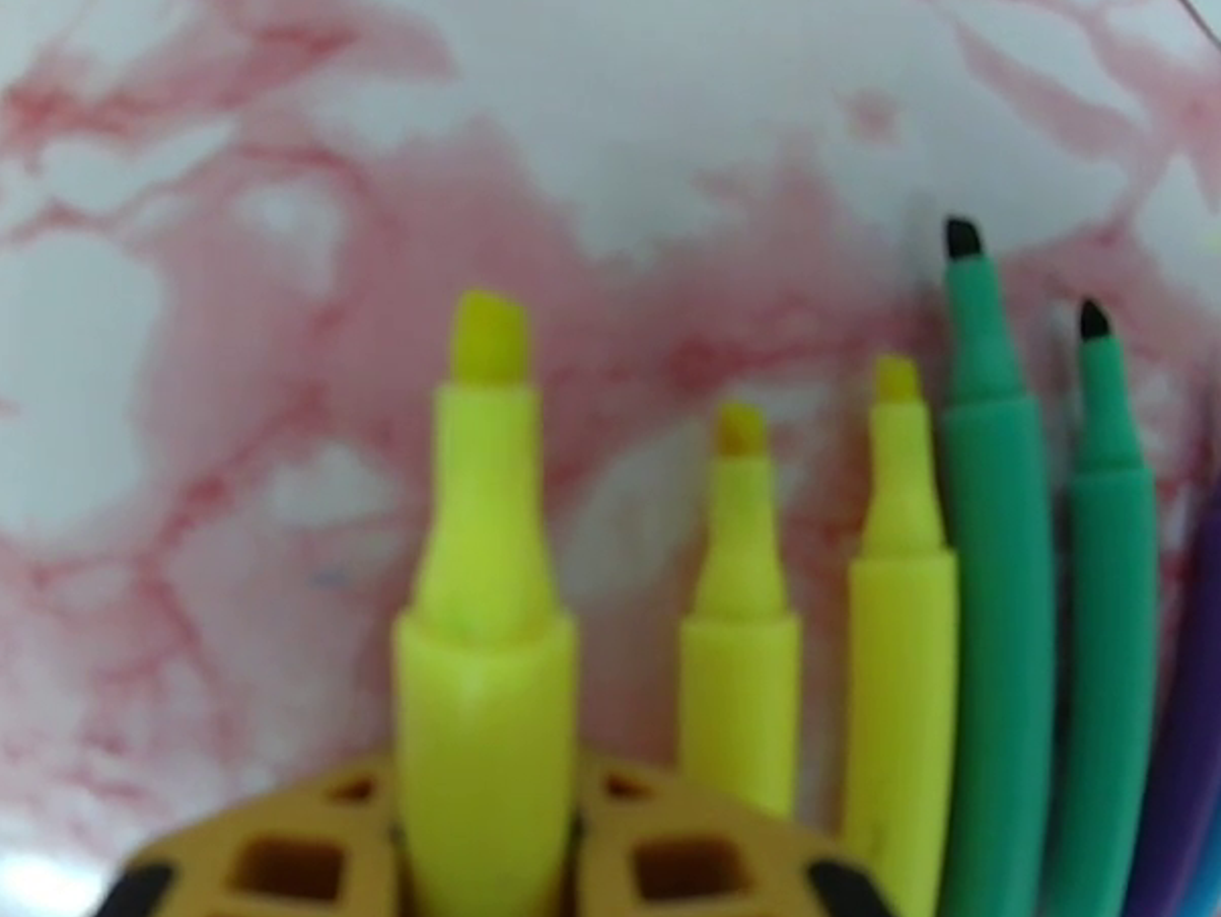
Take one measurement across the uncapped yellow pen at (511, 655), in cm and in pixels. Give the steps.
Actual span ≈ 1.5 cm
Edge pixels: (394, 655), (577, 655)
Apparent span = 577 − 394 = 183 px
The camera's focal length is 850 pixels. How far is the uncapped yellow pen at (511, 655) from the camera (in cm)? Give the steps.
Distance from the camera = focal length × actual span / apparent span = 850 × 1.5 / 183 = 7.0 cm
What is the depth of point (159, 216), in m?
0.109
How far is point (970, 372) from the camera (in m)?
0.100
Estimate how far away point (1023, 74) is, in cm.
11.7
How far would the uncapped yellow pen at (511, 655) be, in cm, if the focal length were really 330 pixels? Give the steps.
Distance from the camera = focal length × actual span / apparent span = 330 × 1.5 / 183 = 2.7 cm
